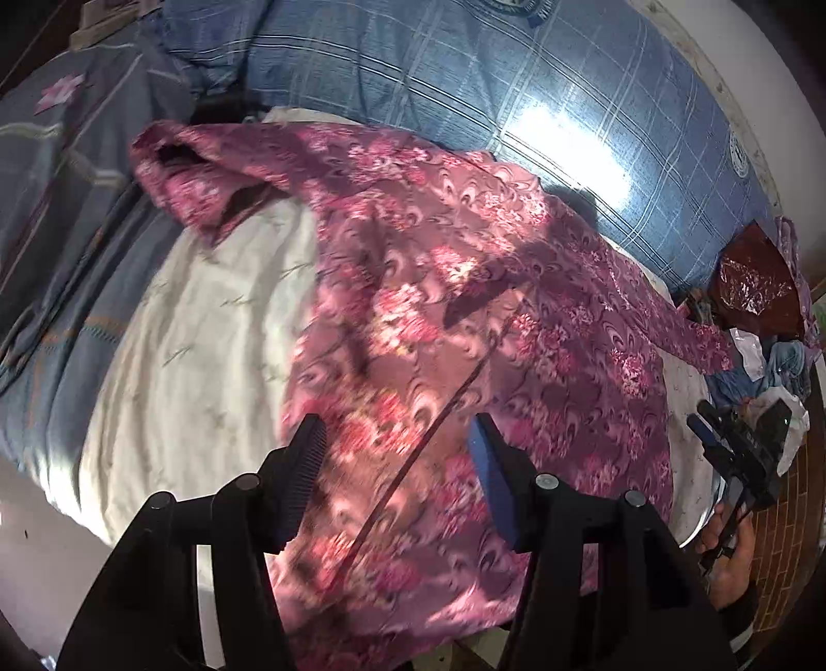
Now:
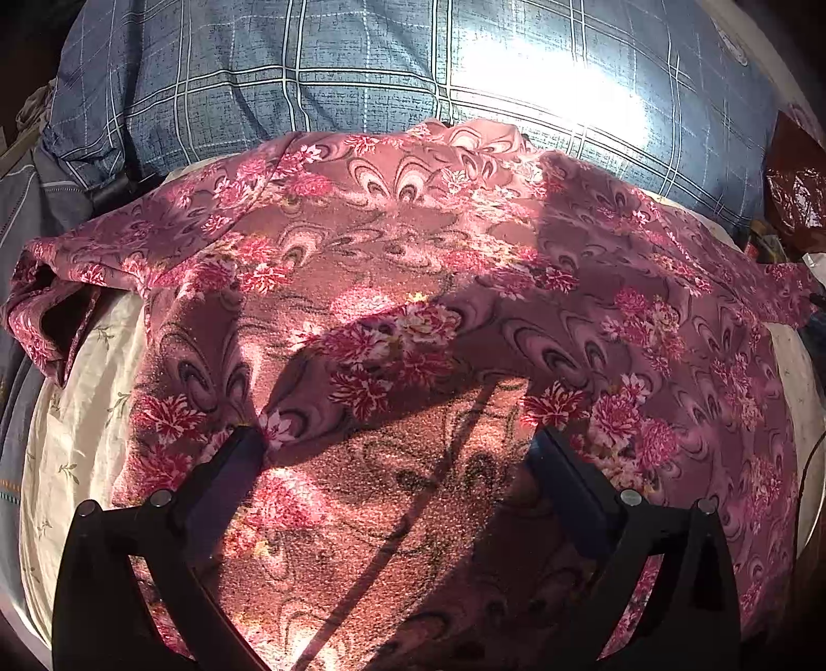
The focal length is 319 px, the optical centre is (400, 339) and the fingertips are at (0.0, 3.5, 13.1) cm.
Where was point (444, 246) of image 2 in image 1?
[483, 238]
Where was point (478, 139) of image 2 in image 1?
[511, 176]
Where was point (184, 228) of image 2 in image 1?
[334, 171]
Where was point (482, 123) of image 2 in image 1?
[517, 168]
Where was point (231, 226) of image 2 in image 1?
[372, 184]
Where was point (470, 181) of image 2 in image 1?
[498, 203]
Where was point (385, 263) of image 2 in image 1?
[456, 240]
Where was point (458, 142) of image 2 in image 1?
[498, 174]
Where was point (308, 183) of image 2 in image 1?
[415, 173]
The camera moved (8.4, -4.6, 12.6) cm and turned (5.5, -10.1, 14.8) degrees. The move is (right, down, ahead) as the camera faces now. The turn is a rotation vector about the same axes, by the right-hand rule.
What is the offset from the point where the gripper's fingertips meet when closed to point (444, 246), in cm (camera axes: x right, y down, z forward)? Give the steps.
Same point in image 1: (483, 238)
Lens distortion: too large to triangulate
Estimated depth ≈ 15.6 cm
Right of the camera ≈ 2.2 cm
Down from the camera ≈ -4.7 cm
Offset = (right, down, depth) - fingertips = (2.2, -4.7, 15.6) - (0.0, 3.5, 13.1) = (2.2, -8.2, 2.5) cm
Between the fingers? no
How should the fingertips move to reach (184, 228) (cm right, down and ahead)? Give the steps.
Same point in image 1: (334, 171)
Lens distortion: too large to triangulate
Estimated depth ≈ 15.1 cm
Right of the camera ≈ -13.0 cm
Down from the camera ≈ -6.7 cm
Offset = (right, down, depth) - fingertips = (-13.0, -6.7, 15.1) - (0.0, 3.5, 13.1) = (-13.0, -10.2, 2.0) cm
Between the fingers? no
